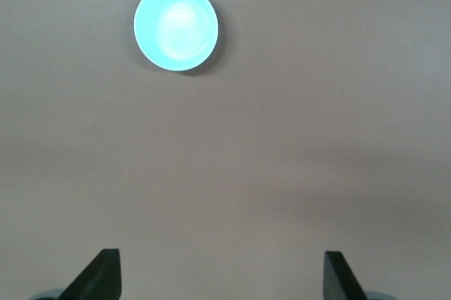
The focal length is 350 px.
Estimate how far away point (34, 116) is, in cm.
55.9
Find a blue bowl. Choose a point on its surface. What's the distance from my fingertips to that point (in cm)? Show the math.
Where the fingertips would meet: pixel (226, 258), depth ≈ 16.4 cm
Blue bowl: pixel (175, 27), depth ≈ 52.7 cm
Forward = object depth - fingertip depth = 52.7 - 16.4 = 36.3 cm
Right of the fingertips ≈ -10.1 cm
Down from the fingertips ≈ -22.1 cm
Distance = √(forward² + right² + down²) = √(36.3² + (-10.1)² + (-22.1)²) = 43.7 cm
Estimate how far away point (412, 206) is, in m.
0.575
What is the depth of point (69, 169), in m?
0.576
